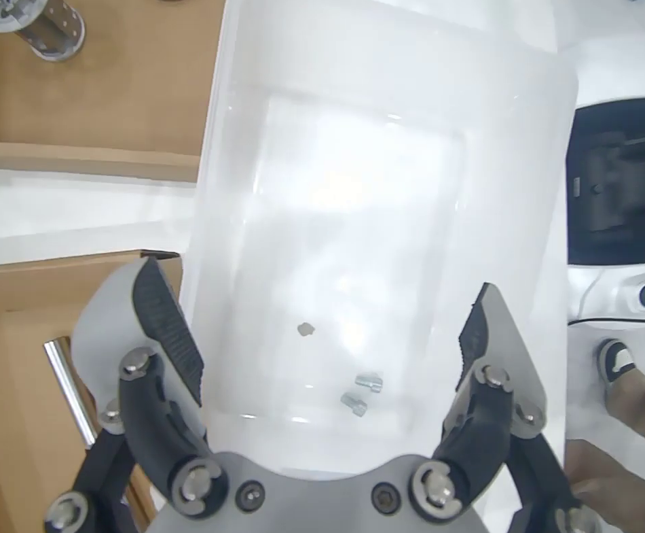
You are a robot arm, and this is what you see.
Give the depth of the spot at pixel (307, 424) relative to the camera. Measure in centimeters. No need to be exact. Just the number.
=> 28
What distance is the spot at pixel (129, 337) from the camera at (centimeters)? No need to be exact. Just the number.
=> 8
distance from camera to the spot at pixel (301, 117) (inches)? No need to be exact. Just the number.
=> 10
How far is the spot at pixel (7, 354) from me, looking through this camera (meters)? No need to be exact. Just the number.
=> 0.24
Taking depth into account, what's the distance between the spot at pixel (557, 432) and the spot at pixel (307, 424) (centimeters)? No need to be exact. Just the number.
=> 24
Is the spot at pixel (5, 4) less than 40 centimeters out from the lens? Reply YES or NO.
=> YES
